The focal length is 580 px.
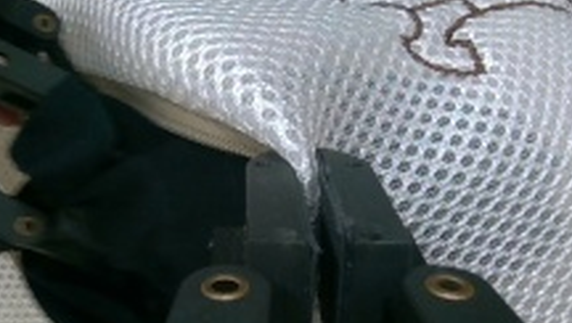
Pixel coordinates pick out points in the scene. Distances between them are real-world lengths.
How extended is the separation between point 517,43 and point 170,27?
4.20 inches

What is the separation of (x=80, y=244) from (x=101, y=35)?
0.183ft

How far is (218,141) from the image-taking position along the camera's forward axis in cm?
13.5

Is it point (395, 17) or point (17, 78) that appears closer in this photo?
point (17, 78)

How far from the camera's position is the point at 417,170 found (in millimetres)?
145

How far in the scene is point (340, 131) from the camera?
0.134 m

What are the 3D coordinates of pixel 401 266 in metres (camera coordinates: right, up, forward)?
(0.015, -0.014, 0.076)

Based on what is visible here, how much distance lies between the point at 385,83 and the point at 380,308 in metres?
0.081

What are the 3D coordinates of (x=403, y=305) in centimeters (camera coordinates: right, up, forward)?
(1.4, -1.7, 7.0)

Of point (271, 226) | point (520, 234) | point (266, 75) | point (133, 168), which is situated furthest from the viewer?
point (520, 234)

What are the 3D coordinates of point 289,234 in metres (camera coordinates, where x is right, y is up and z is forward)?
(0.000, -0.010, 0.078)

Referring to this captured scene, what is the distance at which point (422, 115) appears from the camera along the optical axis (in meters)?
0.149

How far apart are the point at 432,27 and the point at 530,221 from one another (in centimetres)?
6.2

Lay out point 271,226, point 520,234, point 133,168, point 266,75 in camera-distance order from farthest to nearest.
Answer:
point 520,234 → point 133,168 → point 266,75 → point 271,226

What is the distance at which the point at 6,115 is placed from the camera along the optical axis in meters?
0.165

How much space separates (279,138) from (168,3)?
55 mm

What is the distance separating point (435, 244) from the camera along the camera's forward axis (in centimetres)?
14.8

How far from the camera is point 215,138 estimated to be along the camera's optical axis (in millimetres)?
135

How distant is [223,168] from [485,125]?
0.069m

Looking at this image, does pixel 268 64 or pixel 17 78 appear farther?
pixel 17 78

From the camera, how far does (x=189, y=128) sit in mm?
138

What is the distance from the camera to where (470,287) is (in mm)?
72

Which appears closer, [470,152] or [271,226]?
[271,226]
